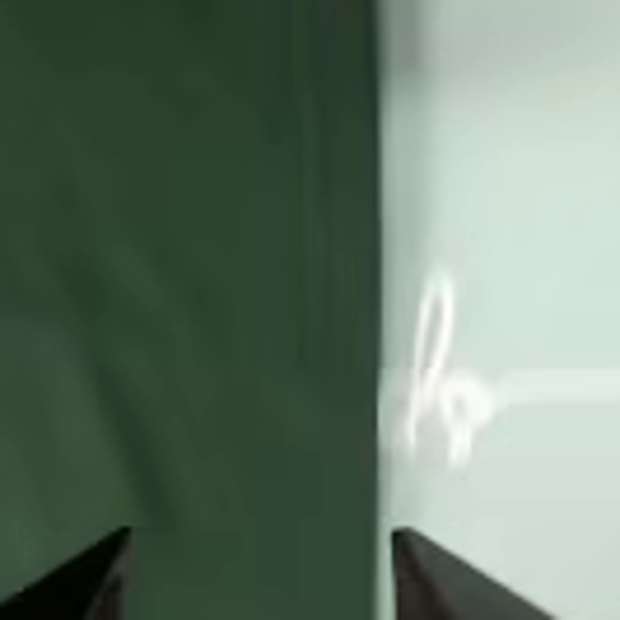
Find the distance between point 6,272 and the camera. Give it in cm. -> Looks like 31.1 cm.
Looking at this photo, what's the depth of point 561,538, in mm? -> That's 261 mm.
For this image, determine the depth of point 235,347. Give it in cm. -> 28.3 cm, roughly.
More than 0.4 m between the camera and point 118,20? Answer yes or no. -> no
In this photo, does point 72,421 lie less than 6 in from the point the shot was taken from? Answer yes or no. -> no
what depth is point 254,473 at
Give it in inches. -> 11.7 in from the camera.
